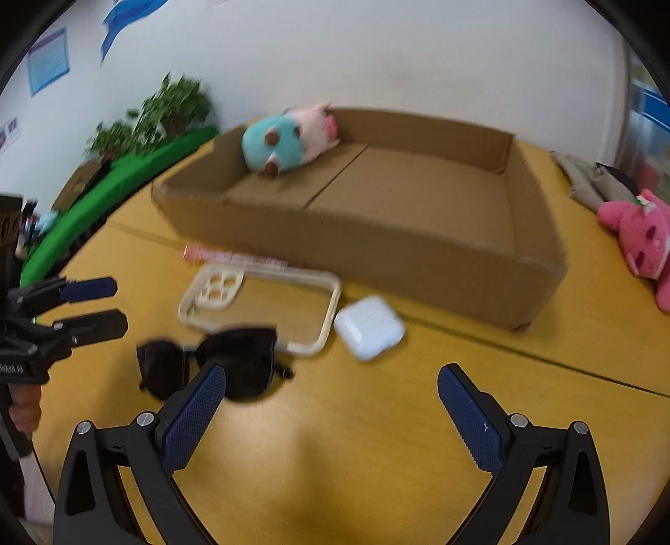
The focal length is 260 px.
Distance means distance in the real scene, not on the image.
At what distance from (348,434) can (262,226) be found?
177 millimetres

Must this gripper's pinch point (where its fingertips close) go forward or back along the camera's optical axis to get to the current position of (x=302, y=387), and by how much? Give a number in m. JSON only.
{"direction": "forward", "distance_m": 0.048}

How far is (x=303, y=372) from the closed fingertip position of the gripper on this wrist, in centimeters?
6.5

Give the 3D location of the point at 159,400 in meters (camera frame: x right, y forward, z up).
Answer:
(-0.151, 0.172, -0.098)

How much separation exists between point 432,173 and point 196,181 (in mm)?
366

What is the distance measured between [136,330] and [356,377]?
9.42 inches

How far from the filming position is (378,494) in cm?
12.2

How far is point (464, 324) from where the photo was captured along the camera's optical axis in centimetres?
19.4

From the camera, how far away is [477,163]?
0.368 m

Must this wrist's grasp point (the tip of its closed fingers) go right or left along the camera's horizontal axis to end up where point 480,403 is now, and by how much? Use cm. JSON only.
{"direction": "right", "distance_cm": 5.0}

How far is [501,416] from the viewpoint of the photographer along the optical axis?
6.3cm

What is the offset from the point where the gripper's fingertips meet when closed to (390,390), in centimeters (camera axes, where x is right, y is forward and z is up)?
(4.1, 4.0, -3.6)

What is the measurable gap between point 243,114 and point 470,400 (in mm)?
1272

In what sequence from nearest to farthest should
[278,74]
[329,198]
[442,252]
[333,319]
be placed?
[442,252], [333,319], [329,198], [278,74]

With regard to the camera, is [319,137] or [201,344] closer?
[201,344]

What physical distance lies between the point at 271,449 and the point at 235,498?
4.9 cm

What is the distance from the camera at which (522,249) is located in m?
0.219

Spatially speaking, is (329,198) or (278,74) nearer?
(329,198)

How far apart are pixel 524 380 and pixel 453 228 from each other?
0.183 meters

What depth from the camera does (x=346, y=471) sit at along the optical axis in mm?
135

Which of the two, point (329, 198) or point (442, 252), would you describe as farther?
point (329, 198)

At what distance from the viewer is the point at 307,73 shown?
695 millimetres

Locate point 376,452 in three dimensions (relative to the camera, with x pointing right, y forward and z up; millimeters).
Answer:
(29, 142, -107)

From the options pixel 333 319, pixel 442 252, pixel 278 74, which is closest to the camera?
pixel 442 252

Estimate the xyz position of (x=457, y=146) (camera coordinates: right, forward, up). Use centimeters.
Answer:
(22.1, 36.4, 24.9)

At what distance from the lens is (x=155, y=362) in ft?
0.551

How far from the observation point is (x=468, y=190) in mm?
321
